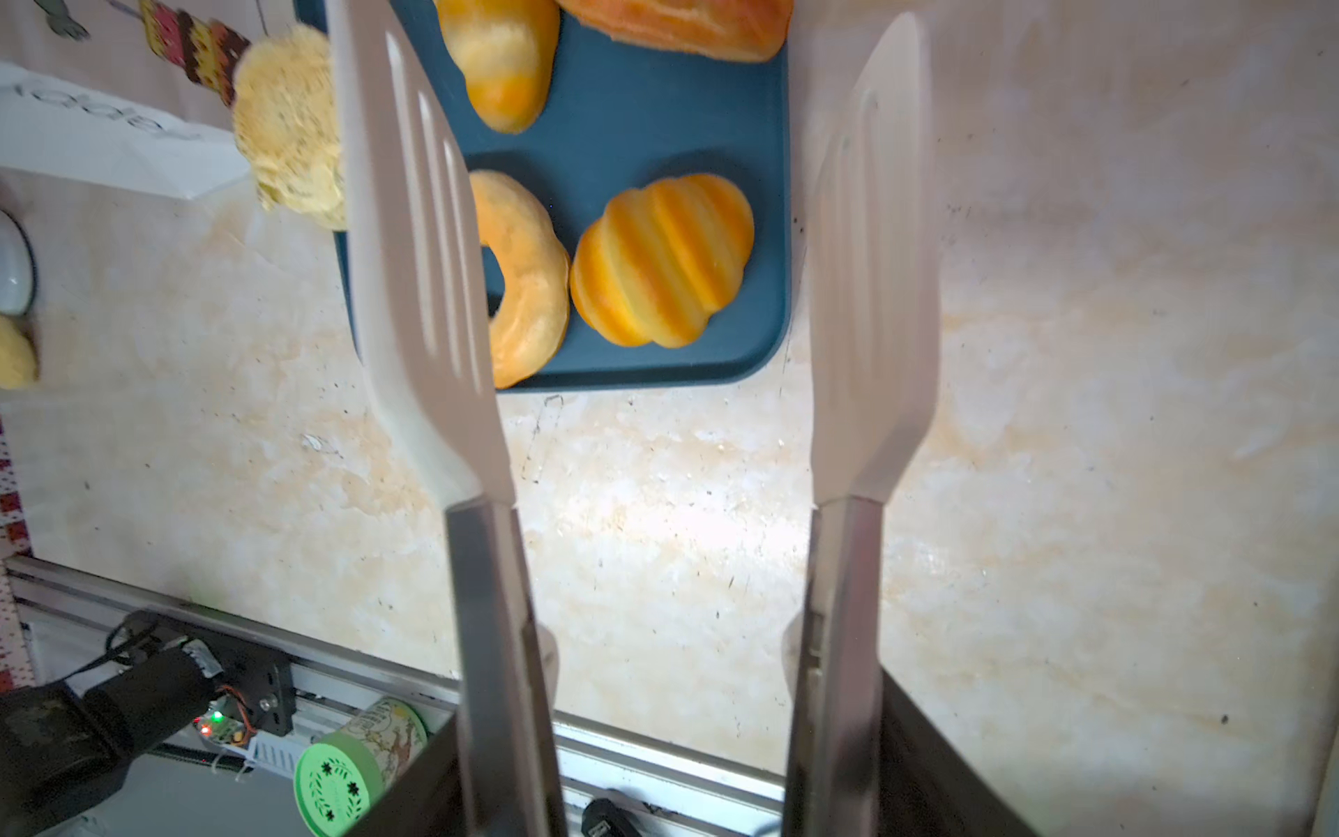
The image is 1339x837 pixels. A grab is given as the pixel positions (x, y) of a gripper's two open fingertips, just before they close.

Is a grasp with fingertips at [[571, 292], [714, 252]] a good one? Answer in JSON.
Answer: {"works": false, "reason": "finger_hits_object"}

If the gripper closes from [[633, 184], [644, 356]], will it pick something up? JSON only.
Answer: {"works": true}

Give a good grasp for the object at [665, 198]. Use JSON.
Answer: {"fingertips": [[639, 360], [685, 158]]}

